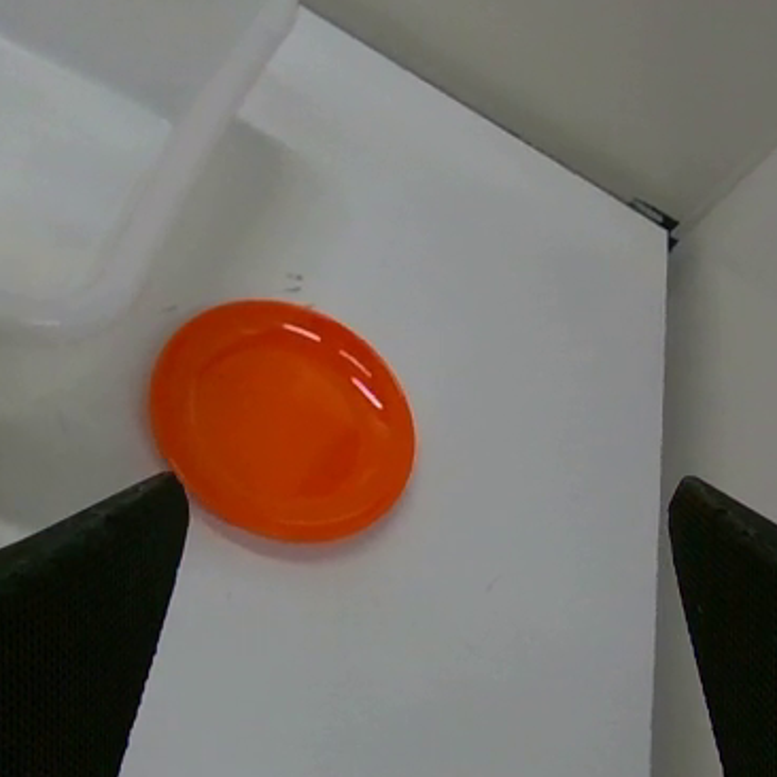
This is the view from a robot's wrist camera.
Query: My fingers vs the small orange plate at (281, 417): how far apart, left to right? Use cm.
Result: About 9.4 cm to the left.
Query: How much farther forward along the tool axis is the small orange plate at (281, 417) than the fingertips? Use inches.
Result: I'd say 8.0 in.
